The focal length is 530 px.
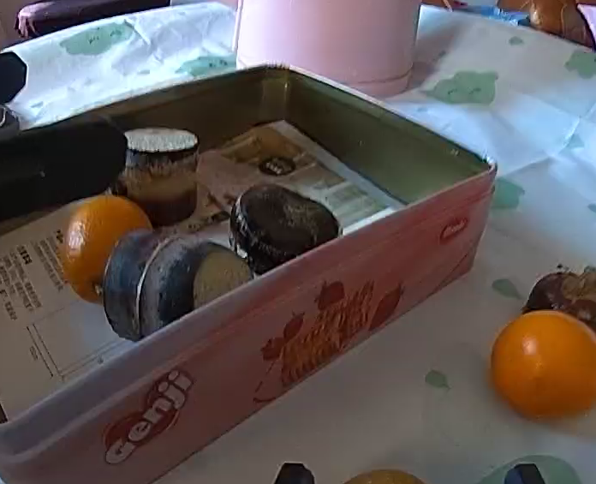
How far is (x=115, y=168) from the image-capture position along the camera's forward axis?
117mm

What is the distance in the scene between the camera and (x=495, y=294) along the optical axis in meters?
0.201

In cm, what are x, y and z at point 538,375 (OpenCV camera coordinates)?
(7.1, 3.8, 14.0)

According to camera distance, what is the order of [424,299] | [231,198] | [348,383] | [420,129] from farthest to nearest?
1. [231,198]
2. [420,129]
3. [424,299]
4. [348,383]

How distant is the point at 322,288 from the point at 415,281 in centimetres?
5.0

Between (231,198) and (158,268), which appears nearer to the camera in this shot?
(158,268)

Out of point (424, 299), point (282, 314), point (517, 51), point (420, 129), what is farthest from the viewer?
point (517, 51)

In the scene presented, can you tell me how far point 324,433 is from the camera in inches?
5.83

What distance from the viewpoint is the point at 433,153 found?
22.0cm

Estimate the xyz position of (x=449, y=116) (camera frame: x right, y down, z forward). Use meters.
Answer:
(0.100, -0.089, 0.344)

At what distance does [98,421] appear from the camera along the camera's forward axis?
11.0 centimetres

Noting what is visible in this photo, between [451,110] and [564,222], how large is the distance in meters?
0.137

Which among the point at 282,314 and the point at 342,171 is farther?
the point at 342,171

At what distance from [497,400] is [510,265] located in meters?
0.078

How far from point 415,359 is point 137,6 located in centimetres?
192.1

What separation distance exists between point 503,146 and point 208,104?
0.182m

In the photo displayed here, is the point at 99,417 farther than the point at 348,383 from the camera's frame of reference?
No

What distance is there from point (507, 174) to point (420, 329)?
0.142 m

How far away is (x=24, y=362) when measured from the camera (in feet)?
0.539

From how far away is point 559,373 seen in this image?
0.452 feet

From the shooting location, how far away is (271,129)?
0.295 metres

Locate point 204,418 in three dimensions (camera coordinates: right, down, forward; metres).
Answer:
(-0.027, 0.047, 0.137)

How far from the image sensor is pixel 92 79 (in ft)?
1.293
